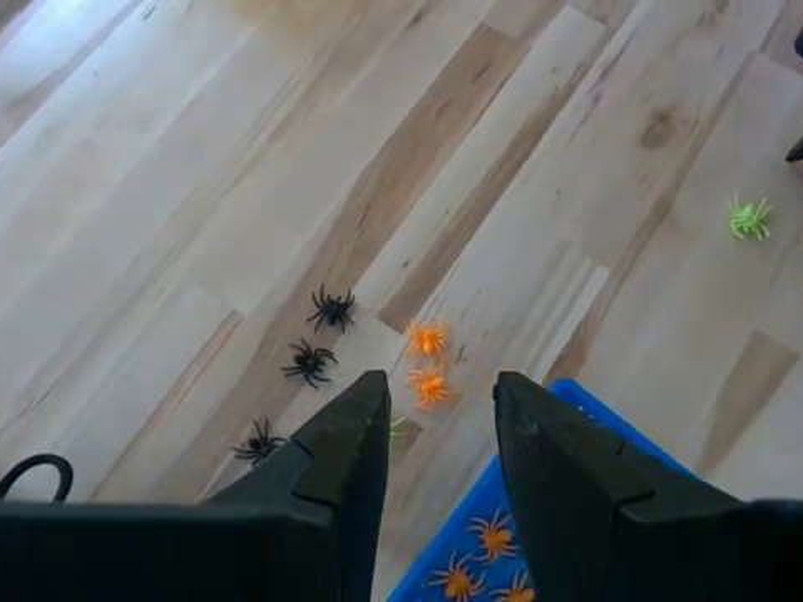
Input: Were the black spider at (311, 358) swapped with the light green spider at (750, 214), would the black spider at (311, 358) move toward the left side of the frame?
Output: no
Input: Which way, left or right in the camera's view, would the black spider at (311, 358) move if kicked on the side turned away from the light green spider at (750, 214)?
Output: right
